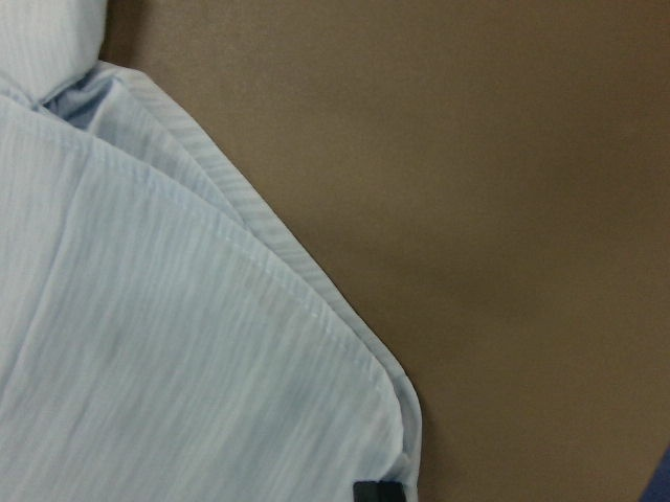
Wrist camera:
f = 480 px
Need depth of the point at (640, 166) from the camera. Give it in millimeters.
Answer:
156 millimeters
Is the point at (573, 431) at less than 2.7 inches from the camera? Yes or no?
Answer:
No
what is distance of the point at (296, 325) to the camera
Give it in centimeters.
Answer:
17 centimeters
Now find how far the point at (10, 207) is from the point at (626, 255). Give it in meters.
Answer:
0.22 meters
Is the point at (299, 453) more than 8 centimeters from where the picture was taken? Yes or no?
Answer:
Yes
